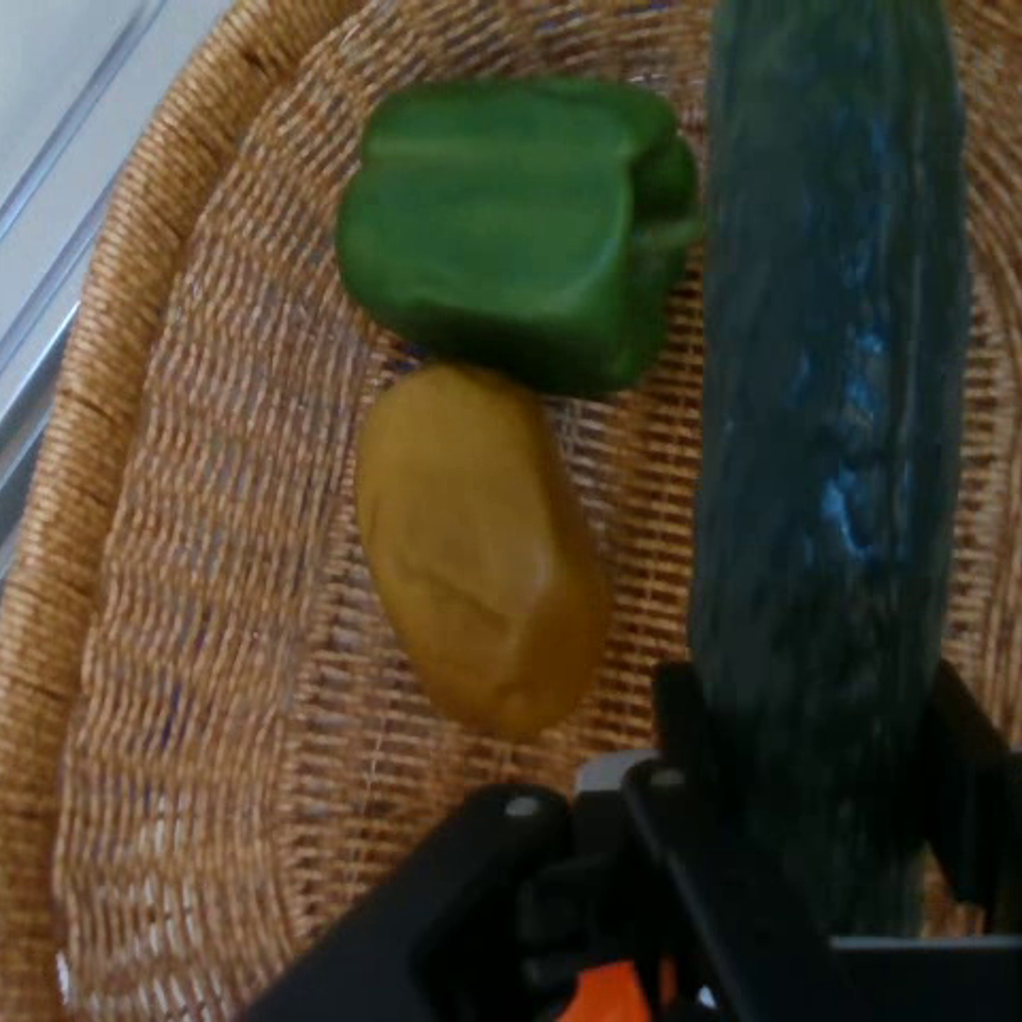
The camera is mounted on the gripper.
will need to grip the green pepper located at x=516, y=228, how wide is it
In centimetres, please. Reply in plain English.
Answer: The real width of the green pepper located at x=516, y=228 is roughly 8.0cm.
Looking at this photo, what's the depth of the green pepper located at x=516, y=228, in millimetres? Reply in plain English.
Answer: Looking through the camera, the green pepper located at x=516, y=228 is about 292mm away.
